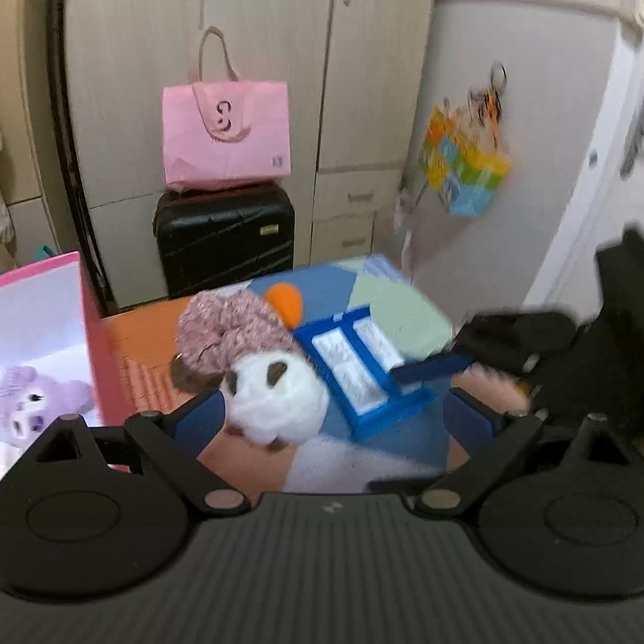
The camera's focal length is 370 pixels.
<question>Which side of the image centre is crowded by the black suitcase @ (214, 240), left or right?</question>
<answer>Left.</answer>
<question>Which side edge of the image, right or left, would the pink box @ (35, 316) reach first if pushed sideways along the shortest route out?</question>
<answer>Left.</answer>
